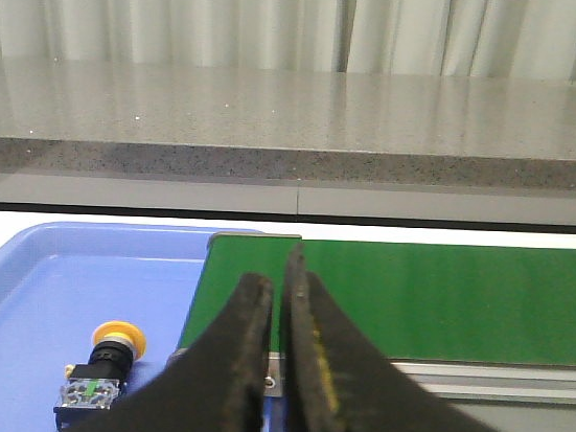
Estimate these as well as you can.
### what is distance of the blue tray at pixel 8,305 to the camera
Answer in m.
0.450 metres

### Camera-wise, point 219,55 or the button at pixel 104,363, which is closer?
the button at pixel 104,363

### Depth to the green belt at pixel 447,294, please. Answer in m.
0.375 metres

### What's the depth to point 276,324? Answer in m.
0.343 metres

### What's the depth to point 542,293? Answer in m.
0.381 metres

